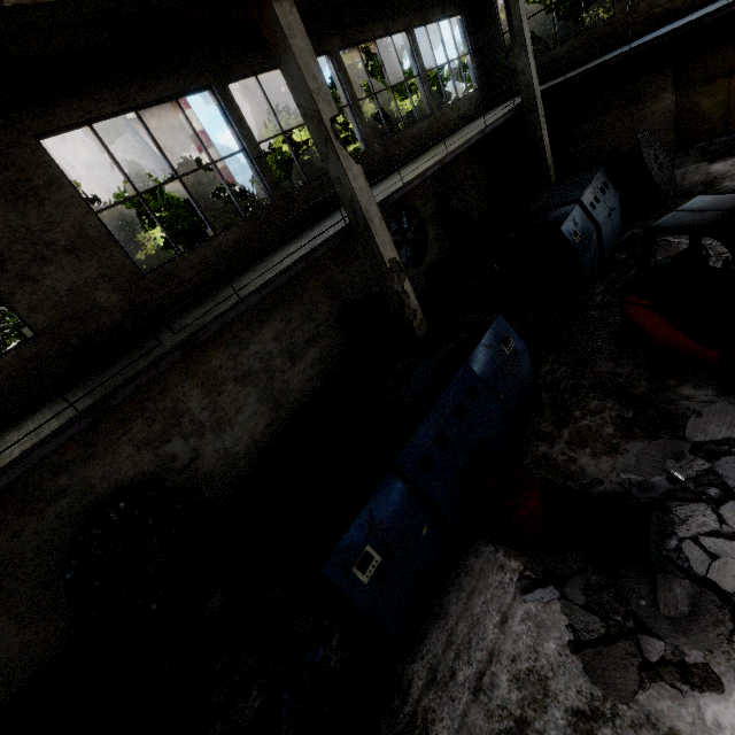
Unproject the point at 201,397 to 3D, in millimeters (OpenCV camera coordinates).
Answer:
(-3715, 681, 8227)

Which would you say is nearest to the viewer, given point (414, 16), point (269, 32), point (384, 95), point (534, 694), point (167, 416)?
point (534, 694)

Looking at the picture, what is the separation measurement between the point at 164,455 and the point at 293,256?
4.94 meters

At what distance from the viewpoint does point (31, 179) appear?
6105 mm

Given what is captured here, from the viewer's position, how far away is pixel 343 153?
688 centimetres

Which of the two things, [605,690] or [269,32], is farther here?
[269,32]

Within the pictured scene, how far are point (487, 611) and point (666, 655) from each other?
1.76m

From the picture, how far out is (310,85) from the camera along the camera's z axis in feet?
20.6

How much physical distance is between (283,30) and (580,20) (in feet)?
56.4

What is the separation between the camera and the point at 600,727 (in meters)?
3.46

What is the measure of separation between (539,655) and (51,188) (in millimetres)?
9854

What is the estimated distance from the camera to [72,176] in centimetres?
5847

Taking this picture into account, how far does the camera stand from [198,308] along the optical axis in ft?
23.8

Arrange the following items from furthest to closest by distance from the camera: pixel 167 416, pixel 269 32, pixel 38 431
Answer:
pixel 167 416 > pixel 269 32 > pixel 38 431

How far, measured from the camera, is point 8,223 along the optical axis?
5945mm

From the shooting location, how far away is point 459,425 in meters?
5.43

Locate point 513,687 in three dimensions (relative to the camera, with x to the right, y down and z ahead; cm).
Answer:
(157, 343, 394)

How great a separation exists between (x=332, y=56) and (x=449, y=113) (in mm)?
5842

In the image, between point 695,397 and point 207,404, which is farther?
point 207,404

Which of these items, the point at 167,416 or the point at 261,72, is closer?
the point at 167,416

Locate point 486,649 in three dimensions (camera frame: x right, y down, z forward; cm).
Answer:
(139, 330, 430)

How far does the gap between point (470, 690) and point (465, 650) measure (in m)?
0.37

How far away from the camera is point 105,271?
6.87 m
